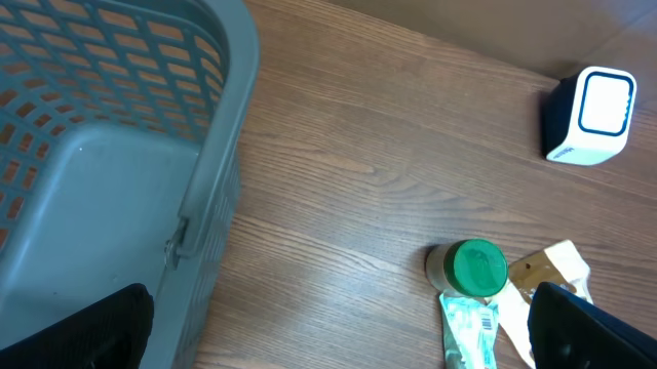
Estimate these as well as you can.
Input: To reach the jar from the image centre, should the gripper move away from or towards the image's right edge?
Output: Towards
Input: If the camera turned away from the jar by mistake, from which edge of the view would the jar leave, right or left?
Output: Right
